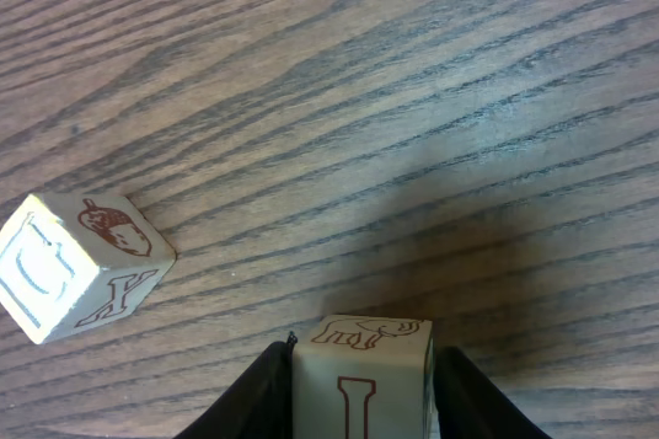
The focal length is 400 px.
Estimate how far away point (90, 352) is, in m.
0.138
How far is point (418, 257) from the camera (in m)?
0.114
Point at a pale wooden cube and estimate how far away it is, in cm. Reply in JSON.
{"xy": [79, 257], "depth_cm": 10.1}
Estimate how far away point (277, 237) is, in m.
0.122
